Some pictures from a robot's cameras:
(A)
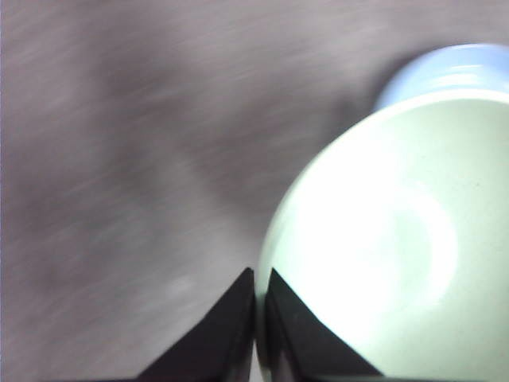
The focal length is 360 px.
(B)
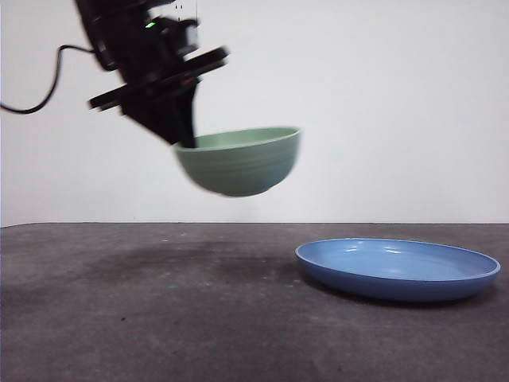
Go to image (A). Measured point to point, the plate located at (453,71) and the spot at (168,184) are 0.249 m apart.
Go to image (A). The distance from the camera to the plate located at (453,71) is 0.301 m.
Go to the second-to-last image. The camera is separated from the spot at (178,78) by 0.271 m.
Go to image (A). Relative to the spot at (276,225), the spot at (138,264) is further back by 0.139 m.
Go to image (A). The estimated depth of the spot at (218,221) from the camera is 0.259 m.
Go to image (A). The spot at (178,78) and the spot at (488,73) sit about 0.258 m from each other.
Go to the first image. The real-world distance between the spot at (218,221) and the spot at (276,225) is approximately 0.157 m.
